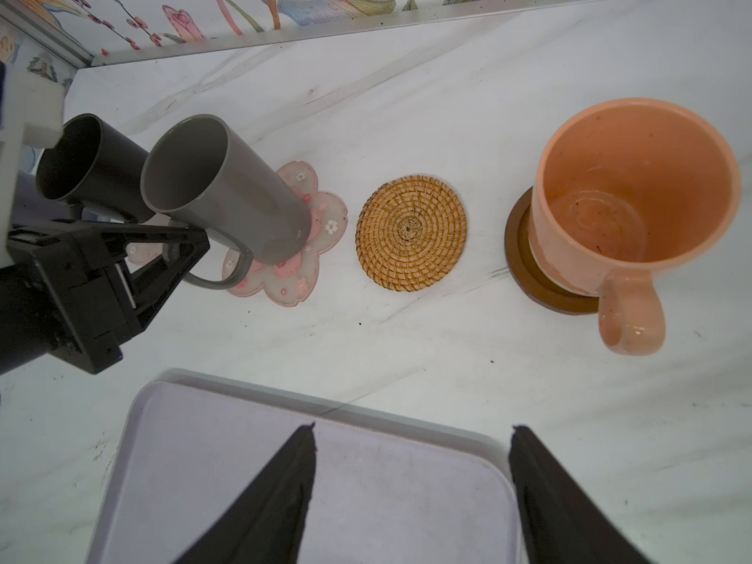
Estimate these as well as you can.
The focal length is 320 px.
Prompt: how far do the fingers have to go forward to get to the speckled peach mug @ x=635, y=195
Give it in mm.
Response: 158 millimeters

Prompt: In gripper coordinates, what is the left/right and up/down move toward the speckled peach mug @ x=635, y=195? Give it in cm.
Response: 15.5 centimeters right / 3.3 centimeters up

